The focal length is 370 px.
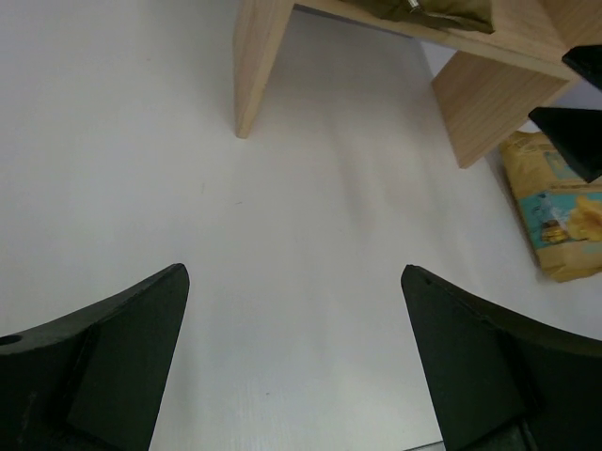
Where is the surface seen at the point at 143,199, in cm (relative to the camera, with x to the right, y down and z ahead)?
(-17.9, -3.3, 41.1)

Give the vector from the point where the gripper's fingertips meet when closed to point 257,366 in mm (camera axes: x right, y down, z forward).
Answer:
(-45, 123, 228)

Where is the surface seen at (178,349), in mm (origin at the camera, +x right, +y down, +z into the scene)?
(-122, 119, 359)

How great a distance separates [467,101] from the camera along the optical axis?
61.3 centimetres

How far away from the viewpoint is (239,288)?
0.406 m

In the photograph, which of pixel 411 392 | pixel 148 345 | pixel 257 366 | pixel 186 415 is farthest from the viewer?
pixel 411 392

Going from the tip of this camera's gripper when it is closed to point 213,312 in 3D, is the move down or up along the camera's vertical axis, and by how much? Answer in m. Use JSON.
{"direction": "down", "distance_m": 0.069}

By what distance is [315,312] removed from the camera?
0.425m

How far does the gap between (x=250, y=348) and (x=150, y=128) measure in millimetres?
293

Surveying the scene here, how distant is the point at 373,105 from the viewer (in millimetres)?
619

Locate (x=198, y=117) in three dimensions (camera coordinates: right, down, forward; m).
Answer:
(-0.137, -0.148, 0.485)

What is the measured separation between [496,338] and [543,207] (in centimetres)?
60.6

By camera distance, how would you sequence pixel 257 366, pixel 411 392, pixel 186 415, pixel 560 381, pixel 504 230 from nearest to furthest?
pixel 560 381, pixel 186 415, pixel 257 366, pixel 411 392, pixel 504 230

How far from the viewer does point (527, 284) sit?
1.849ft

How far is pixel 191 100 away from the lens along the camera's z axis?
1.617 ft

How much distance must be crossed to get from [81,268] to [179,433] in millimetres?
184

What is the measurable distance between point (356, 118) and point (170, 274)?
0.516 metres

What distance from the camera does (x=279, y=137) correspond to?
0.518 meters

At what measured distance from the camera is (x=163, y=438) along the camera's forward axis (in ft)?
1.064

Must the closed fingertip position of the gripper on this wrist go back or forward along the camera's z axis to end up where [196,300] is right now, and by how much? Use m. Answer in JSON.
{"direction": "forward", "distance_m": 0.236}

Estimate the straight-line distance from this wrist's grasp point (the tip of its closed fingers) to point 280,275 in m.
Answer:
0.284

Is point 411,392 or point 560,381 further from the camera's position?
point 411,392

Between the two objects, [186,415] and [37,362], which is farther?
[186,415]

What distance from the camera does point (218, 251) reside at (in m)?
0.416

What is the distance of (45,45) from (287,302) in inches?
17.20

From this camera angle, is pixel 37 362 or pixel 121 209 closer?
pixel 37 362

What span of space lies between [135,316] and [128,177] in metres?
0.358
